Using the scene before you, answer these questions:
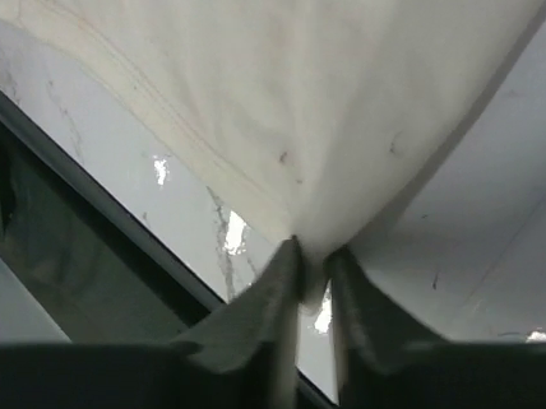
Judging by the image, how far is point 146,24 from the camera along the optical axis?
6.69 inches

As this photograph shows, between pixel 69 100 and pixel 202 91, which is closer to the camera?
pixel 202 91

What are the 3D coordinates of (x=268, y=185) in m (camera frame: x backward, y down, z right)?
(-0.158, -0.006, -0.001)

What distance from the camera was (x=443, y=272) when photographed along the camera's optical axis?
0.129 metres

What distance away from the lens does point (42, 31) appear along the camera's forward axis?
0.218 m

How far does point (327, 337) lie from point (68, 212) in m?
0.167

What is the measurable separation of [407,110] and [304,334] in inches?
3.78

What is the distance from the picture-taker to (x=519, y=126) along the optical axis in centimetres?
10.0

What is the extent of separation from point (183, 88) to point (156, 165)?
4.3cm

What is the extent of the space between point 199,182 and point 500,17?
121 millimetres

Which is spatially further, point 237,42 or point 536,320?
point 237,42

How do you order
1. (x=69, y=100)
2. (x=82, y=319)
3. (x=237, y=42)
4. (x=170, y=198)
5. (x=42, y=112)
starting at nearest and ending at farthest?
(x=237, y=42) → (x=170, y=198) → (x=69, y=100) → (x=42, y=112) → (x=82, y=319)

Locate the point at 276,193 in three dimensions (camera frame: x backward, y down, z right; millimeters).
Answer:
(-157, -4, 1)

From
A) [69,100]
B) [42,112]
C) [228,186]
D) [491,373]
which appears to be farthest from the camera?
[42,112]

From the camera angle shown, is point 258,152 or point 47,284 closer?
point 258,152

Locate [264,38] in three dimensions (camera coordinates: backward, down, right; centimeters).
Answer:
(-13.6, -4.6, -0.2)

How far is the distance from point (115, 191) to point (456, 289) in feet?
0.527

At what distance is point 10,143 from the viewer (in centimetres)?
29.2

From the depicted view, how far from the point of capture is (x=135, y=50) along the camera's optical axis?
180 millimetres

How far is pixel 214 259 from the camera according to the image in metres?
0.200

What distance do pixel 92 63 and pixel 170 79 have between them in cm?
4.9

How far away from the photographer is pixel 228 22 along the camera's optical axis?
14.2 centimetres

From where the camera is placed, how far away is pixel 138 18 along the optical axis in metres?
0.172
